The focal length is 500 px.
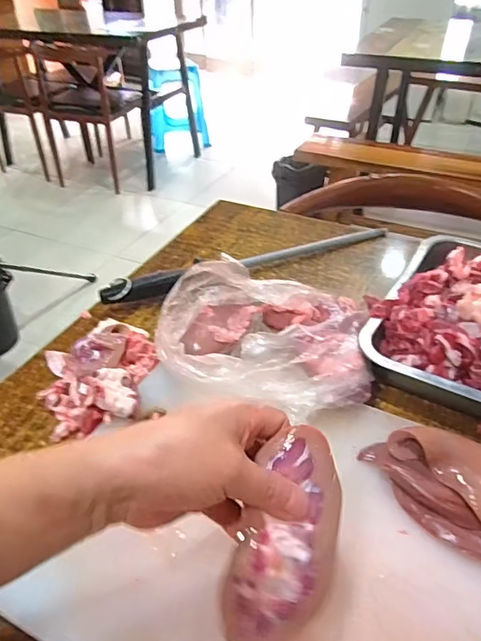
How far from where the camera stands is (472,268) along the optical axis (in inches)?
22.50

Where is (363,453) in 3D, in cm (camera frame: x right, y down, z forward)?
(10.6, 11.5, 43.3)

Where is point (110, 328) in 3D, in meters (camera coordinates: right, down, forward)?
(-0.137, 0.008, 0.530)

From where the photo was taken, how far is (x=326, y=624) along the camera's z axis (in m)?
0.323

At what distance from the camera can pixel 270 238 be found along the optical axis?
30.00 inches

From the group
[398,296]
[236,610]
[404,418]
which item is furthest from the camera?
[398,296]

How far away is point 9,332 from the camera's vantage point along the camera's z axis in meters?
1.716

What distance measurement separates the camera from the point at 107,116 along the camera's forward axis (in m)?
2.428

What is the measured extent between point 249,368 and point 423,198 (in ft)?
2.070

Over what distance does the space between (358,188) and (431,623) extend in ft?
2.493

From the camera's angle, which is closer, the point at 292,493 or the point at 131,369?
the point at 292,493

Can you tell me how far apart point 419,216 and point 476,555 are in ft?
7.163

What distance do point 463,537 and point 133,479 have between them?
10.19 inches

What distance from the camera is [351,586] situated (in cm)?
34.4

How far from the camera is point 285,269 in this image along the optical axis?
2.274ft

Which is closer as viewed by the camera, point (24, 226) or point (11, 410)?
point (11, 410)

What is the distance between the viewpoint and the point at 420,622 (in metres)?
0.329

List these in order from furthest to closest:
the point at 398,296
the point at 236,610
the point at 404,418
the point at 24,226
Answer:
1. the point at 24,226
2. the point at 398,296
3. the point at 404,418
4. the point at 236,610

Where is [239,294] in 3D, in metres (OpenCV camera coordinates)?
(-0.001, -0.029, 0.570)

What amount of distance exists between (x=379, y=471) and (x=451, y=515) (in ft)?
0.204

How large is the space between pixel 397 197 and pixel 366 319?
0.473m

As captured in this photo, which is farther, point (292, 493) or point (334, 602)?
point (334, 602)

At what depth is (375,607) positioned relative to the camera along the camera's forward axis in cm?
33.5
